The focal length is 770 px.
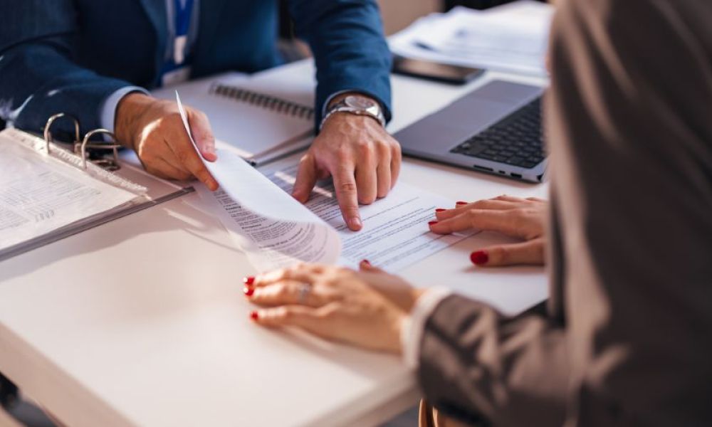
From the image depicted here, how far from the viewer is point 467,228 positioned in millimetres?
1048

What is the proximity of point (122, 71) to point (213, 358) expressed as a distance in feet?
3.44

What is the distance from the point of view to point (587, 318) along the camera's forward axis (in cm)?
67

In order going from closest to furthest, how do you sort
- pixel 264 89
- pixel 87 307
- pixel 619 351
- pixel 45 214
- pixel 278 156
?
pixel 619 351 < pixel 87 307 < pixel 45 214 < pixel 278 156 < pixel 264 89

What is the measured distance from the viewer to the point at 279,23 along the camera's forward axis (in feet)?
11.4

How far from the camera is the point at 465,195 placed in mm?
1171

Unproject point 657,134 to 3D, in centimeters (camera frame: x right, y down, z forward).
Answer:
(25, -6, 63)

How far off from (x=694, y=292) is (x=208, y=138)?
0.76 metres

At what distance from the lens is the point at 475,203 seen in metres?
1.08

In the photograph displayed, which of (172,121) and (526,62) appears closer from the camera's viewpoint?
(172,121)

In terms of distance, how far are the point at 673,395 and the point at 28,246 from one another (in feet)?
2.64

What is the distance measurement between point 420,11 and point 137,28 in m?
2.20

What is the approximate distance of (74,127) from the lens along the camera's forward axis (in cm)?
133

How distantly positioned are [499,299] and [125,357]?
0.42 metres

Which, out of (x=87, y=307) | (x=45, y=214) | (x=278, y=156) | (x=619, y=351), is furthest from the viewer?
(x=278, y=156)

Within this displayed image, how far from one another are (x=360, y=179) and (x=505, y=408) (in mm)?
524

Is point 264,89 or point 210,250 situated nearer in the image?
point 210,250

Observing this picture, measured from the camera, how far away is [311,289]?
849 mm

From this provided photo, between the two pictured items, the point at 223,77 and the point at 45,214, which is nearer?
the point at 45,214

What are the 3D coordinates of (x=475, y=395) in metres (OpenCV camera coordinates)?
(0.11, 0.17, 0.73)

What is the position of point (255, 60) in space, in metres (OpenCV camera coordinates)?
(-0.25, -0.38, 1.91)

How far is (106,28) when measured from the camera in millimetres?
1601

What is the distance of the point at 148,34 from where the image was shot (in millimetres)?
1586
